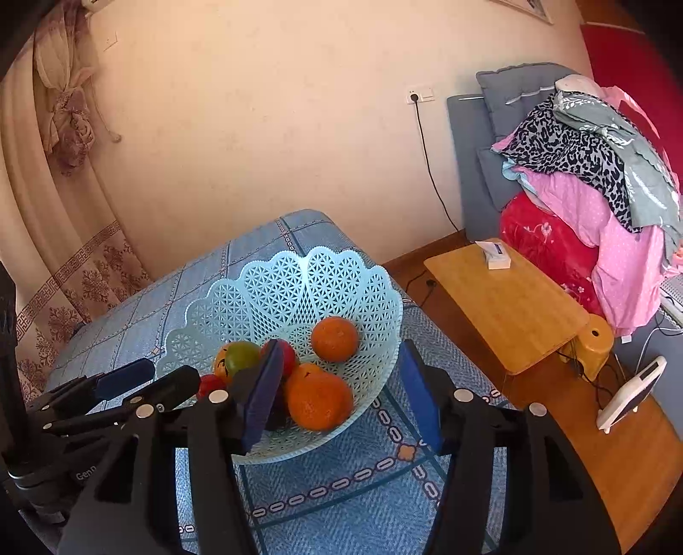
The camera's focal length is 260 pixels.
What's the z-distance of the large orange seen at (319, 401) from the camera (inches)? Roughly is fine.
about 5 in
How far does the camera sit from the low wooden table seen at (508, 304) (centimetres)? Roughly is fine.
about 72 cm
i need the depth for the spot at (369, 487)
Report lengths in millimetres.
about 125 mm
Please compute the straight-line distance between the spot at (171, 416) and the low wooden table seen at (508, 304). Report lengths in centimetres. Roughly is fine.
about 89 cm
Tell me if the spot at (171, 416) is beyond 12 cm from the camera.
no
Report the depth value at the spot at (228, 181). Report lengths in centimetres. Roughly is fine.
about 100 cm
